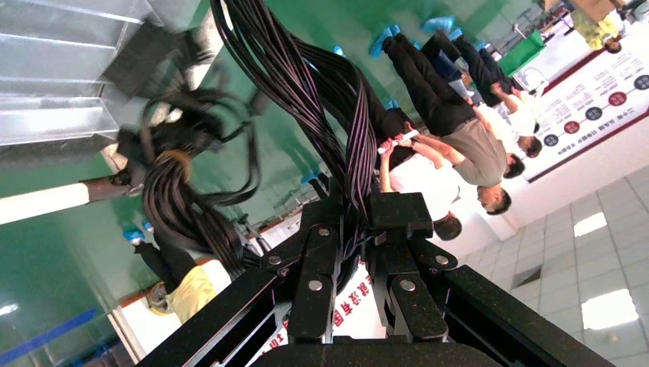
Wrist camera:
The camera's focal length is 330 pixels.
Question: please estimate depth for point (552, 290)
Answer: The depth is 409.4 cm.

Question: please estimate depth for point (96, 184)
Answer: The depth is 41.4 cm.

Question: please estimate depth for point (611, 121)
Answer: The depth is 520.6 cm.

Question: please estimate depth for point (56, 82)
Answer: The depth is 32.8 cm.

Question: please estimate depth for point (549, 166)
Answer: The depth is 576.3 cm.

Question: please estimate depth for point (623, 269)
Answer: The depth is 363.2 cm.

